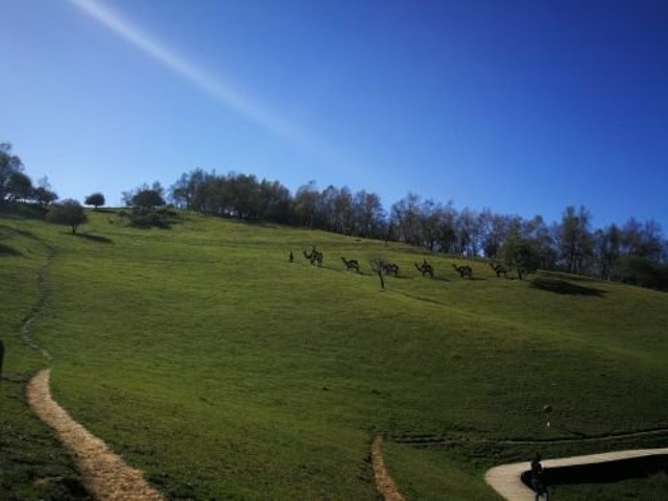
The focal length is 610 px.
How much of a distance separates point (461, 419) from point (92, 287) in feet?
136

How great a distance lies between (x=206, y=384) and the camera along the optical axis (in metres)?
38.6

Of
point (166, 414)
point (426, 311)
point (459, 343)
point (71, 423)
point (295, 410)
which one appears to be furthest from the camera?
point (426, 311)

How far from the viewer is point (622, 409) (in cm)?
4491

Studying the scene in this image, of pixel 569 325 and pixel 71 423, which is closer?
pixel 71 423

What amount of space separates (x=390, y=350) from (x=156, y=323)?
2094cm

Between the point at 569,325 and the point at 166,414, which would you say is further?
the point at 569,325

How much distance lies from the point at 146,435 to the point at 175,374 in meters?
17.9

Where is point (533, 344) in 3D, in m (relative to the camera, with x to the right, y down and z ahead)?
(18.71, 8.84, 57.25)

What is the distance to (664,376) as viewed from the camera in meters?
52.2

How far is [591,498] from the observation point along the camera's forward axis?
32188 mm

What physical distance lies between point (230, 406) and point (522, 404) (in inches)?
877

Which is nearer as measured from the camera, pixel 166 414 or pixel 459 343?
pixel 166 414

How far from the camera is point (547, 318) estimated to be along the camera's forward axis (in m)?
75.6

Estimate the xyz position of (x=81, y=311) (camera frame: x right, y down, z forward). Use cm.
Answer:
(-2214, 536, 5372)

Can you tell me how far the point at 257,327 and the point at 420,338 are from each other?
15206 mm

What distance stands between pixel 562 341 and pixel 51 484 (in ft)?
176

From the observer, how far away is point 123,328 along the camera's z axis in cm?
5072

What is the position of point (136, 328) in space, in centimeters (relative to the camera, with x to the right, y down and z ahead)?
(-1666, 655, 5150)

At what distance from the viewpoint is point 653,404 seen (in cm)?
4641

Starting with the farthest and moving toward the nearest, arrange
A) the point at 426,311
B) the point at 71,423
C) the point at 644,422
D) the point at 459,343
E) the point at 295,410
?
the point at 426,311 → the point at 459,343 → the point at 644,422 → the point at 295,410 → the point at 71,423

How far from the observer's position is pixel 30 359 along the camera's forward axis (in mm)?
34531

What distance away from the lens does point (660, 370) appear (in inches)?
2127
